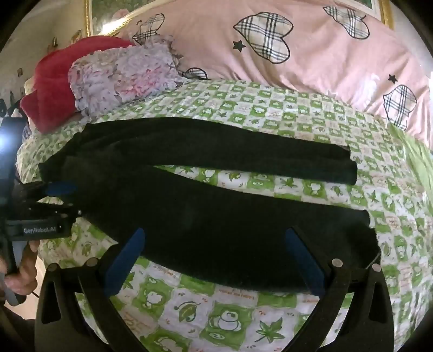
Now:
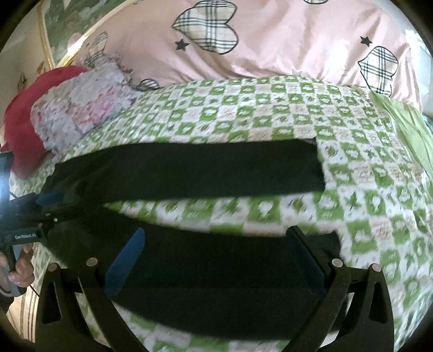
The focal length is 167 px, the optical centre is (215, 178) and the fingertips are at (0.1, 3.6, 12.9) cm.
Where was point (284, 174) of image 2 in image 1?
[328, 167]
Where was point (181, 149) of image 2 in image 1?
[236, 132]
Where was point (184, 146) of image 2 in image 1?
[239, 130]
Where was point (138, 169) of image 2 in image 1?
[194, 140]
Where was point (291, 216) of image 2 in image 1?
[334, 196]
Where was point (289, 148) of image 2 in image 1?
[329, 150]
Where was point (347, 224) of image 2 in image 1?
[370, 211]
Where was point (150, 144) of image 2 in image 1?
[205, 123]
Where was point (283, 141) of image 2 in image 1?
[325, 144]
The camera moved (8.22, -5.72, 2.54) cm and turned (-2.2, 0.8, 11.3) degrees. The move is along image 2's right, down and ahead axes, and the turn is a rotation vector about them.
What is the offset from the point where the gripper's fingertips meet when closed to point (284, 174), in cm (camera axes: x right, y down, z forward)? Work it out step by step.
Same point in image 1: (328, 167)
Lens distortion: too large to triangulate
Estimated depth ≈ 19.3 cm
Right of the camera ≈ 8.6 cm
Down from the camera ≈ -0.5 cm
From the fingertips = (right, down, depth) − fingertips = (8.6, -0.5, 19.3) − (0.1, 3.6, 12.9) = (8.5, -4.1, 6.4) cm
Would closing now pinch that exact spot? no
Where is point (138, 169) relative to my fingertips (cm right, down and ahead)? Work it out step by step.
Same point in image 1: (194, 140)
Lens distortion: too large to triangulate
Estimated depth ≈ 27.8 cm
Right of the camera ≈ -13.7 cm
Down from the camera ≈ -1.7 cm
From the fingertips = (right, down, depth) − fingertips = (-13.7, -1.7, 27.8) − (0.1, 3.6, 12.9) = (-13.8, -5.3, 14.9) cm
Would closing now pinch that exact spot? no
